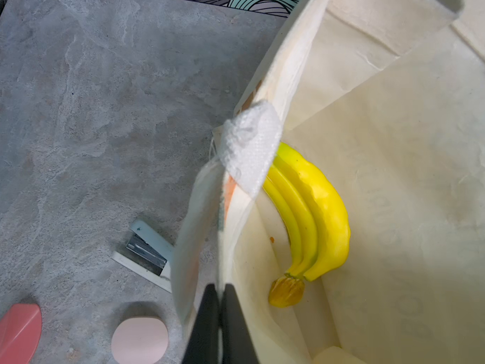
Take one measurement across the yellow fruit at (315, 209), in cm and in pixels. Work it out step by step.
Real size: about 12.2 cm
Edge pixels: (301, 156), (331, 269)
Size in the image = sqrt((331 - 301)^2 + (269 - 156)^2) = 117 px
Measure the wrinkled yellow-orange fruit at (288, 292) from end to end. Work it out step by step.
Real size: about 4.0 cm
Edge pixels: (271, 287), (302, 297)
Size in the image = sqrt((302 - 271)^2 + (297 - 287)^2) = 33 px
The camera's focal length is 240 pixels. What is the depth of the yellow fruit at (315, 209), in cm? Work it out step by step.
Depth = focal length * real size / size in the image = 240 * 12.2 / 117 = 25.0 cm
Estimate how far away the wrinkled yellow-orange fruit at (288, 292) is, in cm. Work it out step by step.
Depth = focal length * real size / size in the image = 240 * 4.0 / 33 = 29.1 cm
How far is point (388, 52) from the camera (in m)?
0.14
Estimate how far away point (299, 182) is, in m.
0.26
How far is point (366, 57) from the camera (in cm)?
15.3
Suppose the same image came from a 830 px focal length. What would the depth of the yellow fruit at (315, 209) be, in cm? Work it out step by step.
Depth = focal length * real size / size in the image = 830 * 12.2 / 117 = 86.5 cm
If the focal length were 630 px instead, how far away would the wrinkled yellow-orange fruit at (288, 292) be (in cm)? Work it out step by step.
Depth = focal length * real size / size in the image = 630 * 4.0 / 33 = 76.4 cm
